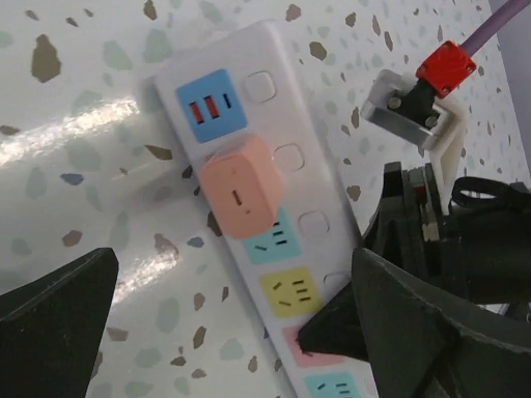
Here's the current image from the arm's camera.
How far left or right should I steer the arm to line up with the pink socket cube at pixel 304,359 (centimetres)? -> Right by 4.2 centimetres.
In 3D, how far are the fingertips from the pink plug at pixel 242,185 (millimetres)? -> 46 millimetres.
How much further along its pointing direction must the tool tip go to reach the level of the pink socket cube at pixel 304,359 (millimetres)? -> 16 millimetres.
